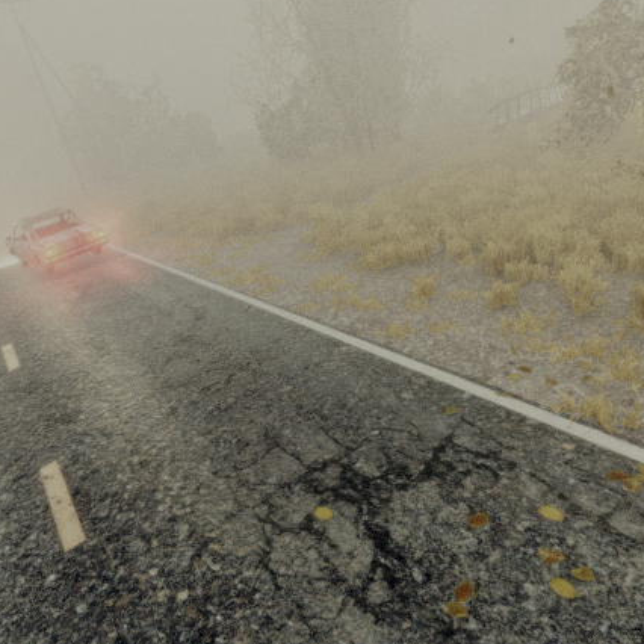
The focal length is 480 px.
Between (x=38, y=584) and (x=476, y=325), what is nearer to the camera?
(x=38, y=584)

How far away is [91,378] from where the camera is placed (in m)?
6.78

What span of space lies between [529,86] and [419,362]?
22.9 m

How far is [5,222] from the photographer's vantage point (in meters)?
30.1

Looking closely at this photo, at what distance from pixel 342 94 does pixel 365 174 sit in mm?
6236

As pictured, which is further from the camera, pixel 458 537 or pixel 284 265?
pixel 284 265

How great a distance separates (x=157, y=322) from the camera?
27.2ft

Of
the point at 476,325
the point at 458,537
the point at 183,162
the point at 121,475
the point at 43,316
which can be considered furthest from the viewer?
the point at 183,162

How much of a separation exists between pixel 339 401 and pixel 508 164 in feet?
34.9

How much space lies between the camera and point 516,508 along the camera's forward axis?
3247 mm

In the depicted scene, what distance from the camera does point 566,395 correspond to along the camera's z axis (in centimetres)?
447

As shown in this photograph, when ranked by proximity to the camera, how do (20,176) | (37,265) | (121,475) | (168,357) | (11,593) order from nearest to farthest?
(11,593), (121,475), (168,357), (37,265), (20,176)

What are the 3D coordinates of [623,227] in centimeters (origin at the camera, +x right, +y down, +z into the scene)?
(443, -136, 714)

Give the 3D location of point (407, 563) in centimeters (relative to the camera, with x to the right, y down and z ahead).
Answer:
(56, 158, 302)

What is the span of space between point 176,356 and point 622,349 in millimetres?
5497

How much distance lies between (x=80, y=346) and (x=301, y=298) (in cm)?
371

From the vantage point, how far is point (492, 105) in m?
21.6

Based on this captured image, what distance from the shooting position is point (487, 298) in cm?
631

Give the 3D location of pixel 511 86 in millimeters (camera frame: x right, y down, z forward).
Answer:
(8049, -9826, 21236)

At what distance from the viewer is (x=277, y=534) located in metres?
3.48

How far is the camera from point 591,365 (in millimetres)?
4850

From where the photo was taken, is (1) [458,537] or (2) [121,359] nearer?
(1) [458,537]
